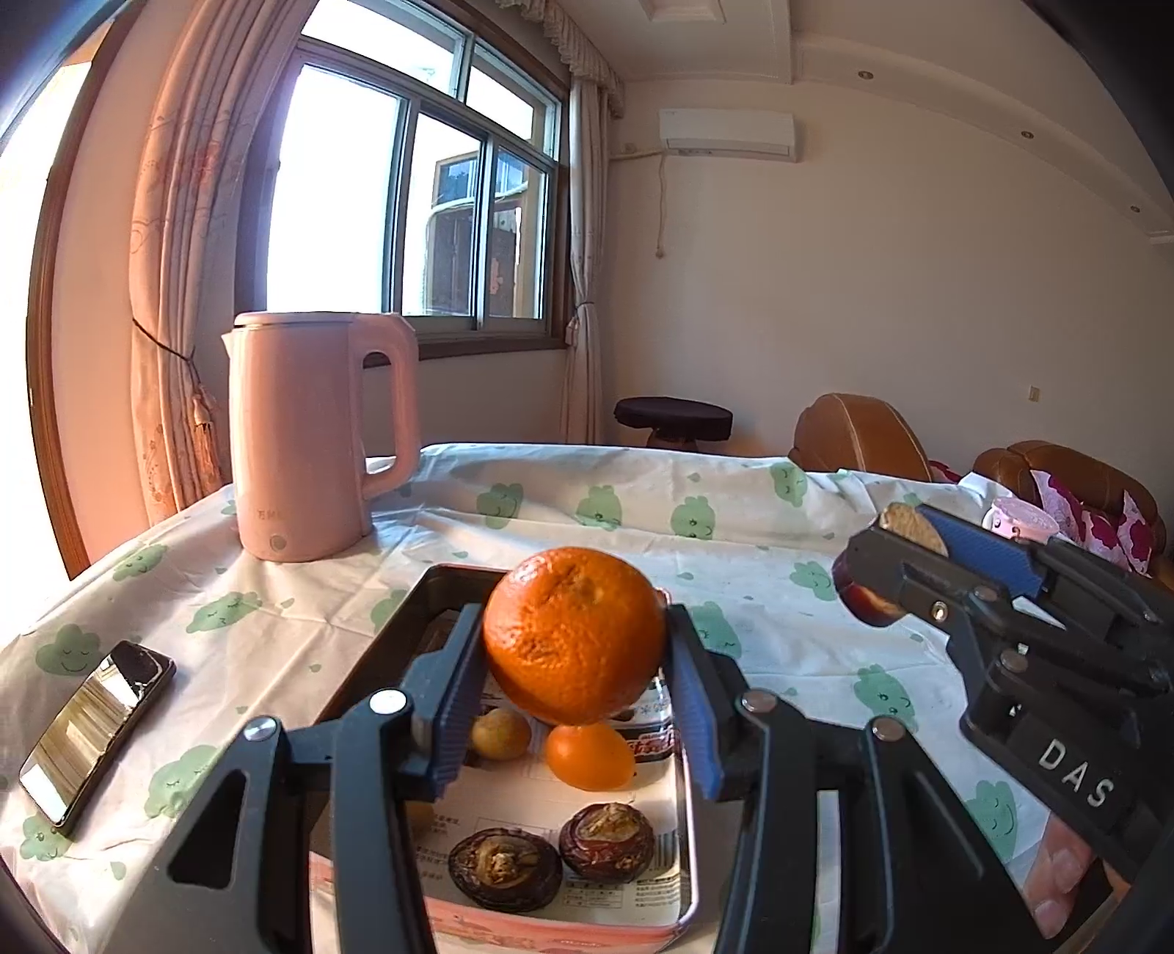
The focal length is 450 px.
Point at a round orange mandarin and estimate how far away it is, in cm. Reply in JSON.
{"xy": [574, 633], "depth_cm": 9.4}
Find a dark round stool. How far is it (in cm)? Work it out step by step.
Location: (673, 419)
Opposite edges: (614, 417), (731, 431)
Span in pixels = √((731 − 614)² + (431 − 417)²) = 118 px
Actual span ≈ 57.7 cm
Depth = focal length × actual span ÷ span in pixels = 450 × 57.7 ÷ 118 = 220.0 cm
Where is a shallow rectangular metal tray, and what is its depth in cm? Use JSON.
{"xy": [687, 823], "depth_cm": 12.2}
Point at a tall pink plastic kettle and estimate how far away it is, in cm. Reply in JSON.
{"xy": [316, 434], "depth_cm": 32.7}
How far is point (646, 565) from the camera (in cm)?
36.9
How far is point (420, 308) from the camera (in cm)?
148.9
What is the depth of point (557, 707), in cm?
9.3
